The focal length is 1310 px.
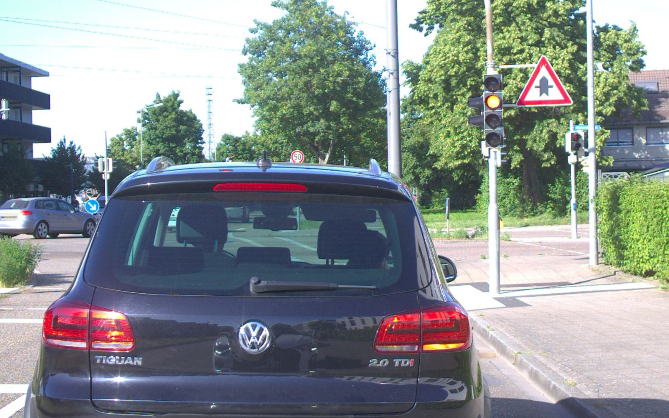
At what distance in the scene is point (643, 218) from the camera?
20.6 meters

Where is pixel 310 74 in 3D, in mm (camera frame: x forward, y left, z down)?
(66439, 1187, -6749)

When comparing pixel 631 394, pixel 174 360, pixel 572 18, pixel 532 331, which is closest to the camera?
pixel 174 360

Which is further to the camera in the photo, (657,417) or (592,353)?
(592,353)

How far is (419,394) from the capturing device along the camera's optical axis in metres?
4.73

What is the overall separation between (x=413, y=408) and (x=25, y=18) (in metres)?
16.0

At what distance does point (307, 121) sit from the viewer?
227 feet

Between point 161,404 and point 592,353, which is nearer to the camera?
point 161,404

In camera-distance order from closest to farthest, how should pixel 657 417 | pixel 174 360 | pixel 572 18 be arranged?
1. pixel 174 360
2. pixel 657 417
3. pixel 572 18

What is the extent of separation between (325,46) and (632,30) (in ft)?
60.2

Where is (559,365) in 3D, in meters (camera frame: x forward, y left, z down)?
(11.20, -1.91, 1.33)

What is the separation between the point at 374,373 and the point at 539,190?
157 feet

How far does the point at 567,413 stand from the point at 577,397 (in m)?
0.18

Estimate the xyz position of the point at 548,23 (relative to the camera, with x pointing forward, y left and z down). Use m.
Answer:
(50.81, -8.28, -7.12)

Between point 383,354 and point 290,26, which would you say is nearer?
point 383,354

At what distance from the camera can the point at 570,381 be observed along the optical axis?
33.8 feet

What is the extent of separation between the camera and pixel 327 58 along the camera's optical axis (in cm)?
6630

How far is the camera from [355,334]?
4.68 meters

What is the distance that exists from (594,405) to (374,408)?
4792mm

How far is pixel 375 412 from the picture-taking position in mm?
4651

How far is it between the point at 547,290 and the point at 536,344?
7.23m

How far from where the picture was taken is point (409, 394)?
4718mm

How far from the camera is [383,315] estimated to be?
4.80 metres
